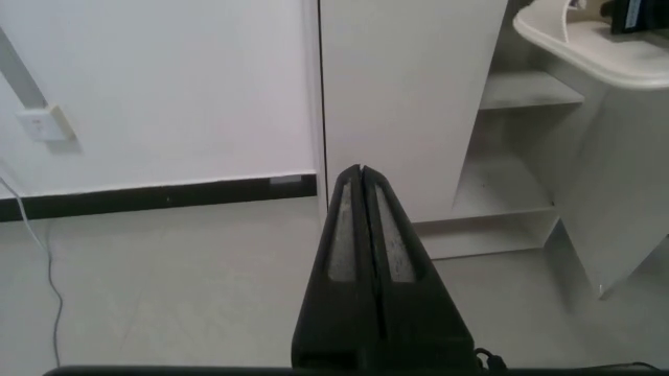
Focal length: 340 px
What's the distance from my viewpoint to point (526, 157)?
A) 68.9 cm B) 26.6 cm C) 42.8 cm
A)
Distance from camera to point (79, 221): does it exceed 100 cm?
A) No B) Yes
A)
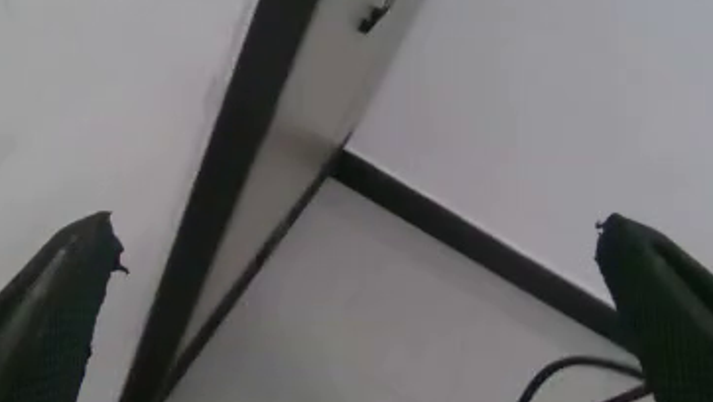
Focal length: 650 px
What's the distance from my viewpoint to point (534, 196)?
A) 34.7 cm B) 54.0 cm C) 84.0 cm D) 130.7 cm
D)
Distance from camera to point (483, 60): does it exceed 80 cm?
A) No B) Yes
B)
